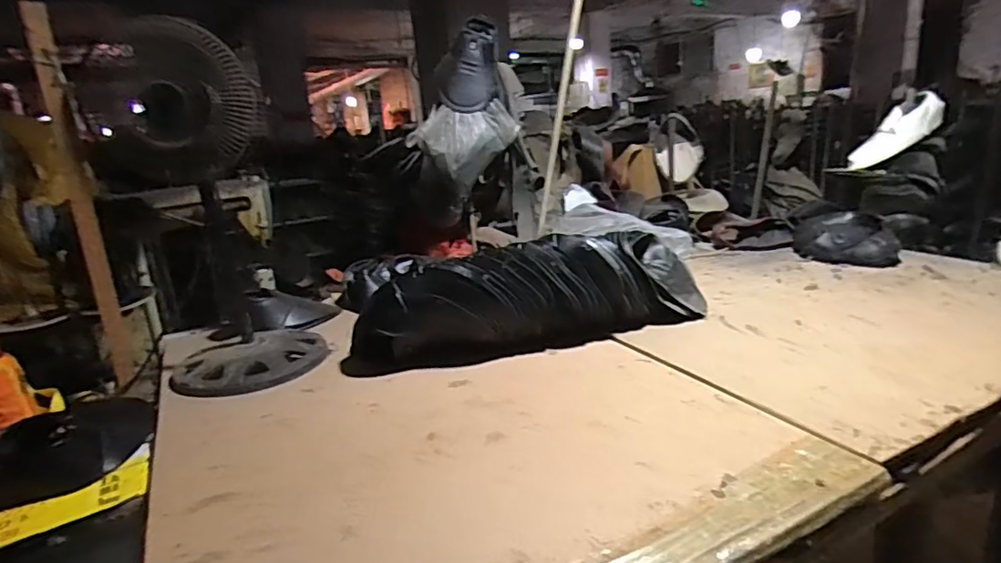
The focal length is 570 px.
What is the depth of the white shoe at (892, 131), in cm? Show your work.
Edges: (830, 173), (944, 100)
Real span across the line of sight: about 38.1 cm
Apparent span = sqrt((944 - 830)^2 + (173 - 100)^2) = 135 px
Depth = focal length * real span / apparent span = 570 * 38.1 / 135 = 160.9 cm
